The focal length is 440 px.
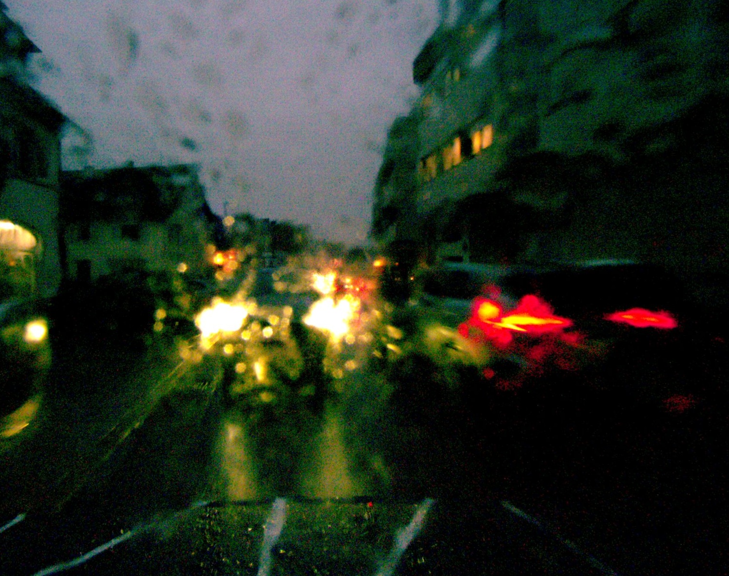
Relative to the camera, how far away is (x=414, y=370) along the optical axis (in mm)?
5785

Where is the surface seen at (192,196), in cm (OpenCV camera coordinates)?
(-1413, -753, 3381)

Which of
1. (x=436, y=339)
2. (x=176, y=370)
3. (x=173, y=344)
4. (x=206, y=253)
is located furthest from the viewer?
(x=206, y=253)

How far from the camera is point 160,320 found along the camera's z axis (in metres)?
10.0

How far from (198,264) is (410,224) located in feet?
60.2

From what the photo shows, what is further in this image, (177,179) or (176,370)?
(177,179)

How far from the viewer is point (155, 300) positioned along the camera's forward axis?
10.1m

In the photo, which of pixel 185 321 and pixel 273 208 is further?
pixel 185 321

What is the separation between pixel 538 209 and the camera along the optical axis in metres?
13.9

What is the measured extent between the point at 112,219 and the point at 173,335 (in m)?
23.6

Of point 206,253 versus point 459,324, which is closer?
point 459,324

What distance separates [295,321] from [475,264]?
43.1 ft

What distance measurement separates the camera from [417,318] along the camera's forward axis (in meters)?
6.08

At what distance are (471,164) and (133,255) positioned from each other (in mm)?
23830

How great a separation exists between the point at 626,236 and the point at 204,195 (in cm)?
3153

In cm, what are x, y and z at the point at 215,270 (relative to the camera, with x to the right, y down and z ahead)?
(-1420, -163, 3965)

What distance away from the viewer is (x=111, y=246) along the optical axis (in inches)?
1130

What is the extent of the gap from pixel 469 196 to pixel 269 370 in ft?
39.4

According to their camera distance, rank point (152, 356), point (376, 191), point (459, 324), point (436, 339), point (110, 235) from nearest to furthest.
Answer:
point (459, 324)
point (436, 339)
point (152, 356)
point (110, 235)
point (376, 191)

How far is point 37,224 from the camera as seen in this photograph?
44.0 feet

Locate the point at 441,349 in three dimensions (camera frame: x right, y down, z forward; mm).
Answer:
(791, 674, 5113)

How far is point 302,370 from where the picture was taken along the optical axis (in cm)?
619

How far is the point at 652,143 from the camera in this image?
955 centimetres
